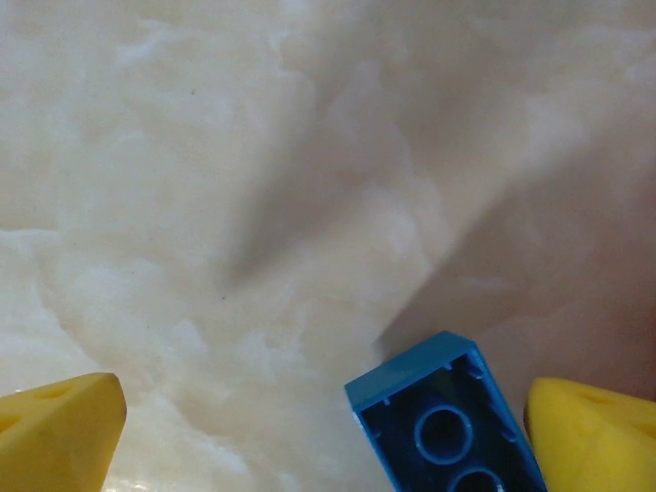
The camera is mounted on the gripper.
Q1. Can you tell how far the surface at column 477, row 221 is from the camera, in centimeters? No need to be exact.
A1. approximately 12 centimeters

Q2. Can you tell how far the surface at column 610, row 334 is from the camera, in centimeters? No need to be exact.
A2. approximately 12 centimeters

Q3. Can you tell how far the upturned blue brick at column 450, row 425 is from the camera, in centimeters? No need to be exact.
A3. approximately 9 centimeters

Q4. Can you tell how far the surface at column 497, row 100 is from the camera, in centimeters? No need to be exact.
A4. approximately 12 centimeters

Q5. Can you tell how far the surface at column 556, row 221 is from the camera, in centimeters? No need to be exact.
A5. approximately 12 centimeters

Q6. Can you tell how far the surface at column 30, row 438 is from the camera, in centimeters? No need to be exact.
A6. approximately 7 centimeters

